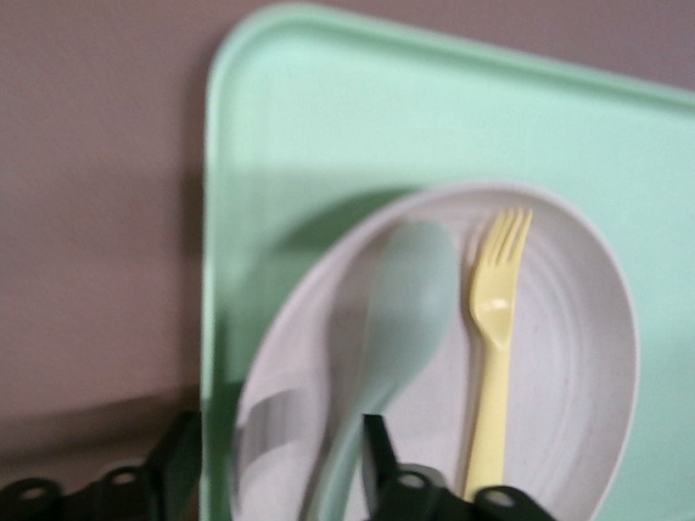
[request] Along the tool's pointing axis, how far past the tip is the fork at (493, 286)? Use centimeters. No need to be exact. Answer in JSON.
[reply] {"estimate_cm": 4}
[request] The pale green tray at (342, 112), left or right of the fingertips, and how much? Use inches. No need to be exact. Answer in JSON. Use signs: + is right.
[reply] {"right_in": 1}
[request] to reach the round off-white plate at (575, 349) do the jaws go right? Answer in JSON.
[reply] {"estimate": true}
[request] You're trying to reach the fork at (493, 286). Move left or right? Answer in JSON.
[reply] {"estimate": "right"}
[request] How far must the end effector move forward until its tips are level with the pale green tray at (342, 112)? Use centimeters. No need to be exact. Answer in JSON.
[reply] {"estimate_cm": 2}
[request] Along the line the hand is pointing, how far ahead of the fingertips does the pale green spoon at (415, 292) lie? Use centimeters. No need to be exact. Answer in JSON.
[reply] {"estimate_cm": 2}
